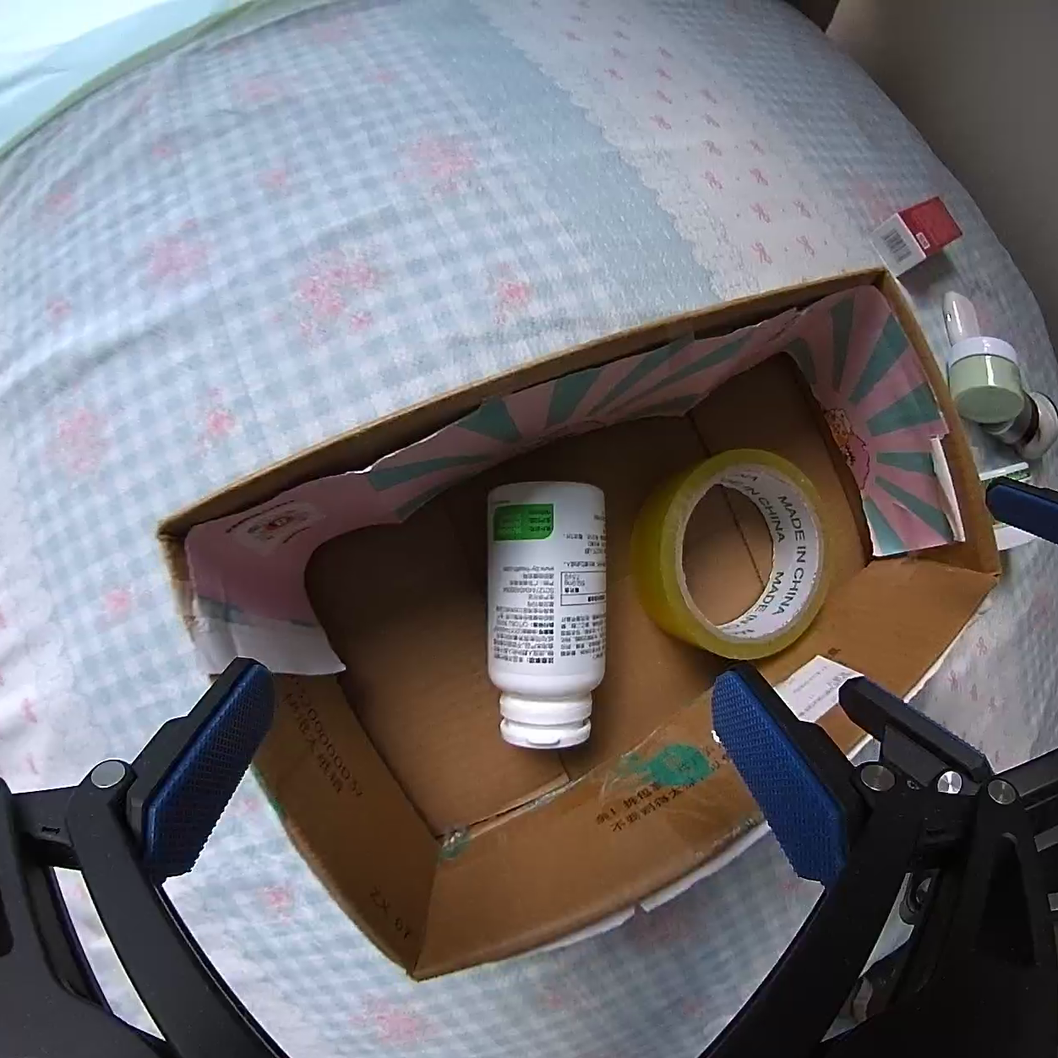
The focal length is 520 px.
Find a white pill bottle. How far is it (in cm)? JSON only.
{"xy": [544, 528], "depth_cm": 19.4}
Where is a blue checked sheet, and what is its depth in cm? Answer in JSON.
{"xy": [300, 226], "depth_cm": 24.1}
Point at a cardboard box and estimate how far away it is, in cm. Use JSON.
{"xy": [464, 848], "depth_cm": 19.7}
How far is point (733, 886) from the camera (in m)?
0.229
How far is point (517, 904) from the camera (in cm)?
14.8
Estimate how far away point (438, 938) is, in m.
0.139
